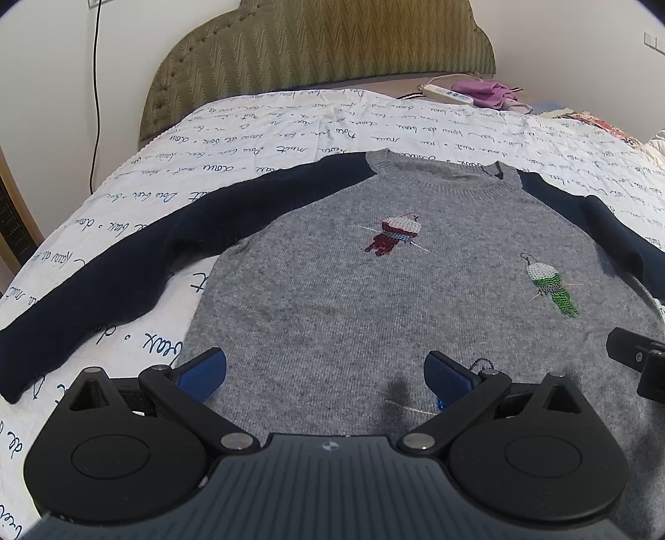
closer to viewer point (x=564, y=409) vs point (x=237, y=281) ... point (x=564, y=409)
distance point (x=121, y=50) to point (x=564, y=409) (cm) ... 106.3
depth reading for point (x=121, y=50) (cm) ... 54.3
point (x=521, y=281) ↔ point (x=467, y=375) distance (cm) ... 17.4
